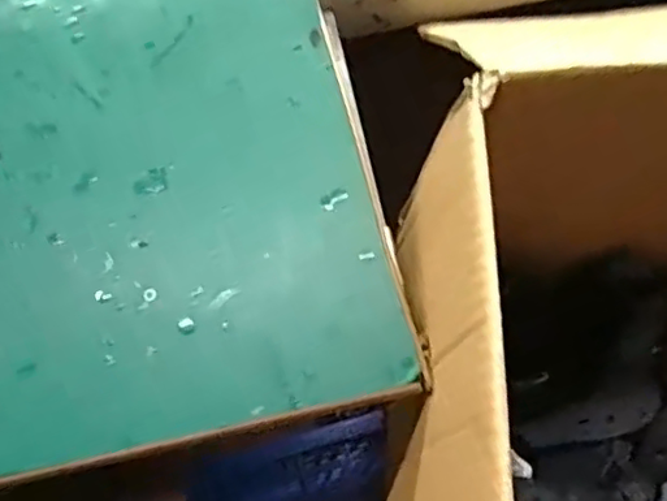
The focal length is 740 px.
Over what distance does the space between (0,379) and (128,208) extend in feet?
0.362

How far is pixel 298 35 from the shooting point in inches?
17.43

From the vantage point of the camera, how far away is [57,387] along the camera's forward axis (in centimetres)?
35.4

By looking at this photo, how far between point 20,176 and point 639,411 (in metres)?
0.454

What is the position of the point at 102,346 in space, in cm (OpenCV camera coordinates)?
(-11.8, 4.9, 36.4)

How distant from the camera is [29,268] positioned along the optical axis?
38.0 centimetres

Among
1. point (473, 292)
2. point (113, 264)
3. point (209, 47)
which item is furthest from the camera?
point (209, 47)

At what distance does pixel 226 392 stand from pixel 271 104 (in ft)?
0.559

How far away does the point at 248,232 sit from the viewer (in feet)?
1.306

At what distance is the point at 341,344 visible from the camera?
1.213 ft

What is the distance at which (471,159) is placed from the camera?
33.7 cm

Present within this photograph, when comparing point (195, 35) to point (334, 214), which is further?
point (195, 35)

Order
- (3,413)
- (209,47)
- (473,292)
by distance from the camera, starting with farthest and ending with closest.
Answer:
(209,47) → (3,413) → (473,292)

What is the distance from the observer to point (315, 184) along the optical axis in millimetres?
408

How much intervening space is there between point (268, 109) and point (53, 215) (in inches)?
5.31

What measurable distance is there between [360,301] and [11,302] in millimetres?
182

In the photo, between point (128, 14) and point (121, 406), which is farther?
point (128, 14)

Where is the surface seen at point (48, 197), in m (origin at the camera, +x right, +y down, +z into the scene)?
(-0.158, -0.029, 0.397)

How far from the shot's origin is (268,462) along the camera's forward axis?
68.9cm

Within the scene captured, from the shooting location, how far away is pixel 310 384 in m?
0.360

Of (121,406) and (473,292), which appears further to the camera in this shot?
(121,406)

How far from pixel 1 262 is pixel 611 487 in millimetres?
432

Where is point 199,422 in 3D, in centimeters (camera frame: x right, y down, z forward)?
(-6.6, 8.4, 35.2)
